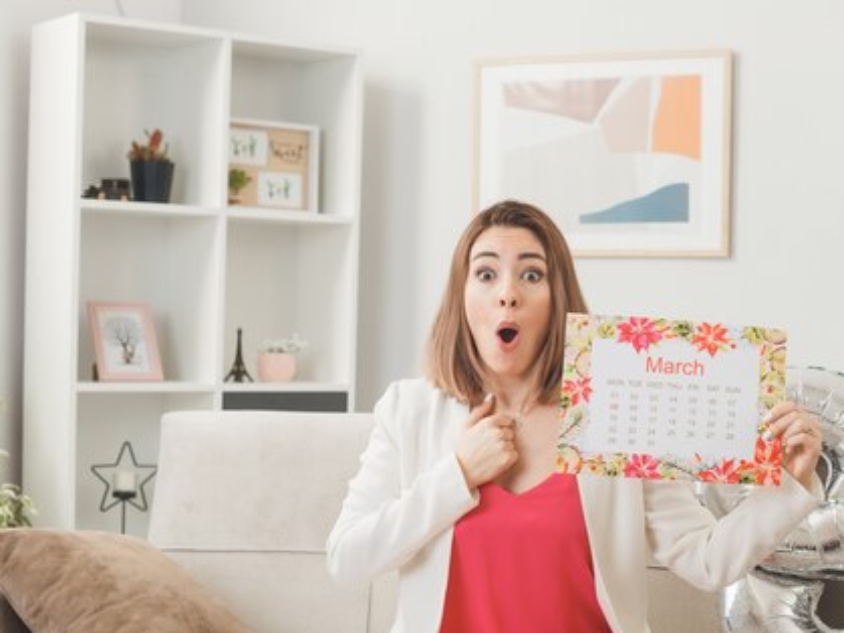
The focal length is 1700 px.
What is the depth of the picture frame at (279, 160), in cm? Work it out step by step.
Edges: (228, 165), (319, 165)
Real size ≈ 26.3 cm
Size in pixels = 319 - 228 = 91 px
Distance from the camera = focal length * real size / size in pixels = 1700 * 26.3 / 91 = 491.3 cm
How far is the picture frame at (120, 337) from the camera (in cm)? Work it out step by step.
Edges: (125, 302), (125, 382)
Real size ≈ 22.0 cm
Size in pixels = 382 - 302 = 80 px
Distance from the camera = focal length * real size / size in pixels = 1700 * 22.0 / 80 = 467.5 cm
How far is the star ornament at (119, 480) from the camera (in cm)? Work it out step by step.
Edges: (124, 440), (124, 509)
Real size ≈ 19.0 cm
Size in pixels = 509 - 440 = 69 px
Distance from the camera = focal length * real size / size in pixels = 1700 * 19.0 / 69 = 468.1 cm
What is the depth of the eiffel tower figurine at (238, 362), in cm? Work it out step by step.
Edges: (238, 326), (238, 383)
Real size ≈ 16.3 cm
Size in pixels = 383 - 326 = 57 px
Distance from the camera = focal length * real size / size in pixels = 1700 * 16.3 / 57 = 486.1 cm
